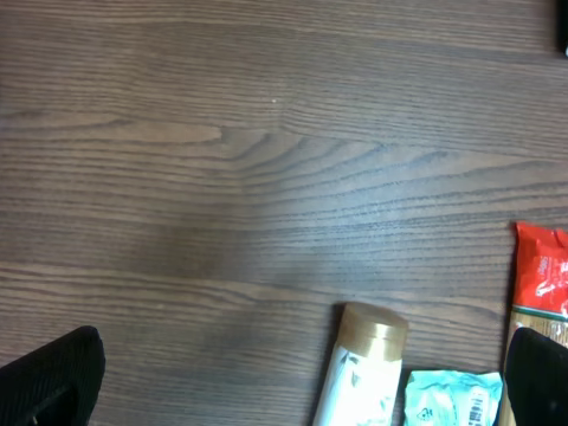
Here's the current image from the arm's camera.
**Question:** A gripper heading camera-right to come level with the mint-green packet at 452,397 halts here. Which error is this, overshot or stopped short?
**Answer:** stopped short

**Question:** After mirroring the image left-to-right, on which side of the gripper, right or left, would the black-and-white barcode at 478,410 sit?
**Answer:** left

**Question:** To find the black-and-white barcode at 478,410 in a copy of this photo rotated 180 degrees, should you look on the right or left?
**Answer:** left

